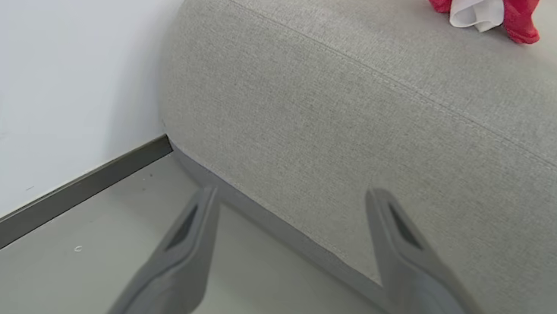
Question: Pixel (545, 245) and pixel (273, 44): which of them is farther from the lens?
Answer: pixel (273, 44)

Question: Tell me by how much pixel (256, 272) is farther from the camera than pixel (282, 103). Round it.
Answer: 0.15 m

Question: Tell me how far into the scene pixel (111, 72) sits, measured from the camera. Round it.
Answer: 0.48 m

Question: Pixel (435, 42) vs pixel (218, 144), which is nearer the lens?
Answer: pixel (435, 42)

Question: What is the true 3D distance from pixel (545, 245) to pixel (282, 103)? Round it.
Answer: 0.27 m

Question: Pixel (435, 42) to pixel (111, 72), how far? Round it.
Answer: 0.39 m

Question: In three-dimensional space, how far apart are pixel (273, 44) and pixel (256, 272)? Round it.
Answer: 0.32 m

